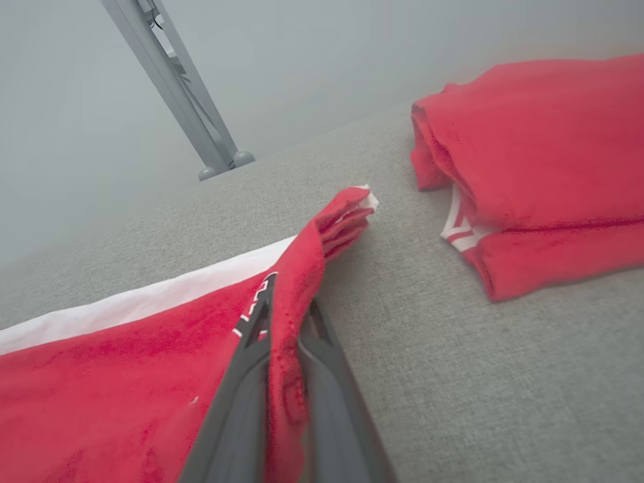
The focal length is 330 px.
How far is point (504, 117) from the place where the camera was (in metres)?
0.198

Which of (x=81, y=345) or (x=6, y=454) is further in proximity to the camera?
(x=81, y=345)

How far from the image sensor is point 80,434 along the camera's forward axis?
0.427 ft

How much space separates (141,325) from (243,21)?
1.650 feet

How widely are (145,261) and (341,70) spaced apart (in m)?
0.468

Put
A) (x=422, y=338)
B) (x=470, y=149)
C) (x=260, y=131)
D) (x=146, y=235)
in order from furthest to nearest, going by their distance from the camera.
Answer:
(x=260, y=131) > (x=146, y=235) > (x=470, y=149) > (x=422, y=338)

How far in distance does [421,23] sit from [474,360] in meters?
0.561

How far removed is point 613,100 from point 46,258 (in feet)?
1.567

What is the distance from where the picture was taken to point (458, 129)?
197mm

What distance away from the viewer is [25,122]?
527 mm

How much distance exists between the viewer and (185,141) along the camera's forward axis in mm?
602

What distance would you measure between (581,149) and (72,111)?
684 mm

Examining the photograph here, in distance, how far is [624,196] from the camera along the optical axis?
156 millimetres

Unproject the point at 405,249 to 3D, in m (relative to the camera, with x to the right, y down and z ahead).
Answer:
(0.045, 0.005, 0.189)

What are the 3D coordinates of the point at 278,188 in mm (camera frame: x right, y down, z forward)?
(-37, -43, 272)

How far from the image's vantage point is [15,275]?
0.320m

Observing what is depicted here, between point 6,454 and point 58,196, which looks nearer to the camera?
point 6,454

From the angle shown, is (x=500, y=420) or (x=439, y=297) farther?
(x=439, y=297)

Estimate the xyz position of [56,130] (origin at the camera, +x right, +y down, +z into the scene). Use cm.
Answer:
(-47.2, -20.1, 54.5)

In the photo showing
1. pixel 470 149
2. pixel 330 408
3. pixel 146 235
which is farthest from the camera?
pixel 146 235

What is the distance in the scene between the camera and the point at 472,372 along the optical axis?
0.138 m

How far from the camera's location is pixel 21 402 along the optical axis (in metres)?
0.148

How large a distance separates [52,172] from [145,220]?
0.464 meters
